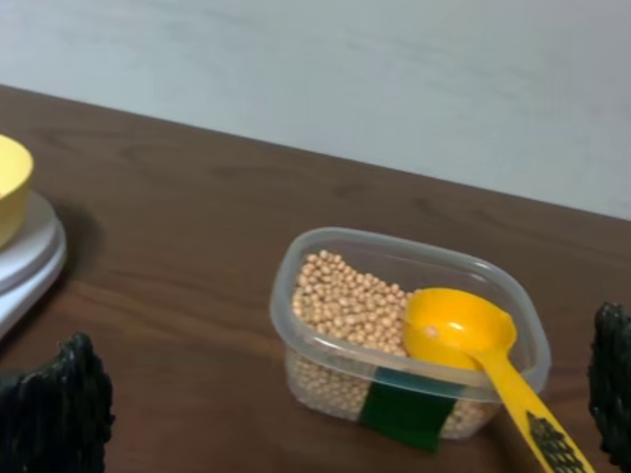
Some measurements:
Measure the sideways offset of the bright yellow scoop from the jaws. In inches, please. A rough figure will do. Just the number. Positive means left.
-3
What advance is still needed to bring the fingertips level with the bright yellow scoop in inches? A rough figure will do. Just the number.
6
